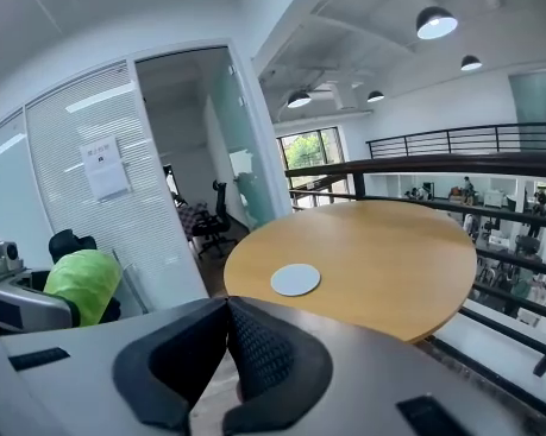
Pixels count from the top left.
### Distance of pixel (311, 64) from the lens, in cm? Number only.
385.0

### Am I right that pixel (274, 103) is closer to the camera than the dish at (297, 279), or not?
No.

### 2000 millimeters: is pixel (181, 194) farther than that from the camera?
Yes.

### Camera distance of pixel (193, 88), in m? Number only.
3.127

